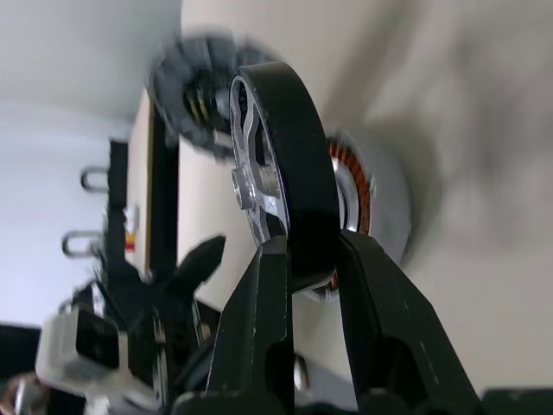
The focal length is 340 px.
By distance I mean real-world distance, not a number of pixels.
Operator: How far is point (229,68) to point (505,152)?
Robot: 14.2 centimeters
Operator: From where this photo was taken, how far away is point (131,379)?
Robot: 22.0 centimeters
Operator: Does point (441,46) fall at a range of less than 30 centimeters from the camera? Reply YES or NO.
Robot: YES
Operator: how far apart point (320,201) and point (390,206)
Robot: 8.0 centimeters
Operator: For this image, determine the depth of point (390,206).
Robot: 15.5 centimeters
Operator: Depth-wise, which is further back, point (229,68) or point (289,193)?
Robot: Point (229,68)
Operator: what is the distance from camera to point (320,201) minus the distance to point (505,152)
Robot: -4.7 centimeters
